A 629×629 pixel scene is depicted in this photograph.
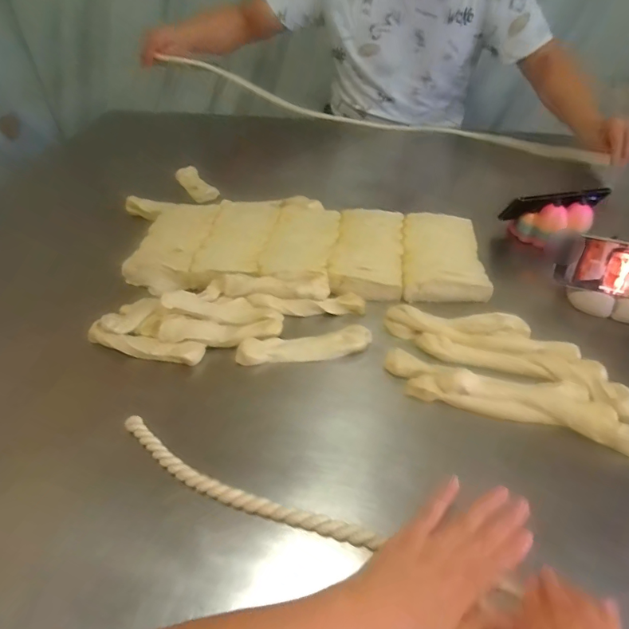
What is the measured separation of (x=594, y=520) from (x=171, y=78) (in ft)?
5.895

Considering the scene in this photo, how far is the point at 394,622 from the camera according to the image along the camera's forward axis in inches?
13.36

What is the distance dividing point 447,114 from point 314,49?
0.468 meters

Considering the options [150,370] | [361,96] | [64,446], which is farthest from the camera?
[361,96]

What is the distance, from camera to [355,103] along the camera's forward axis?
1248 mm

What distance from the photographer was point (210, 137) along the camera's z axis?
1.331 meters

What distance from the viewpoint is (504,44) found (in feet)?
3.576

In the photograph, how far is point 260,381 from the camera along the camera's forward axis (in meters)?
0.578

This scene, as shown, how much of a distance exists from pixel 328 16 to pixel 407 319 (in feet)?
3.076

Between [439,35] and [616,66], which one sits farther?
[616,66]

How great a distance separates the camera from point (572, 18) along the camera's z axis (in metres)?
1.292

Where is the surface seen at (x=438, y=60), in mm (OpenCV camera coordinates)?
(313, -641, 1161)

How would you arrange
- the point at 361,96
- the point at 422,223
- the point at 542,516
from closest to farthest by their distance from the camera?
the point at 542,516 < the point at 422,223 < the point at 361,96

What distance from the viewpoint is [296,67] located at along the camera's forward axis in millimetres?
1456

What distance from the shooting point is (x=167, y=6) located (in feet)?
4.803

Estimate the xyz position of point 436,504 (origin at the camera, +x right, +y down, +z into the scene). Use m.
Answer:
(0.110, 0.171, 0.408)

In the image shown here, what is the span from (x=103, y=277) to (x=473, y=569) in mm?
839

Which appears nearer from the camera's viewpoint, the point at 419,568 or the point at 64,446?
the point at 419,568

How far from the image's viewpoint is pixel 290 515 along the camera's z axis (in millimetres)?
426

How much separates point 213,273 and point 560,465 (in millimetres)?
497

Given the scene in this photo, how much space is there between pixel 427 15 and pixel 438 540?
1.147 m

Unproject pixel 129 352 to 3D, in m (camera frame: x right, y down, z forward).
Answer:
(-0.234, 0.048, 0.573)
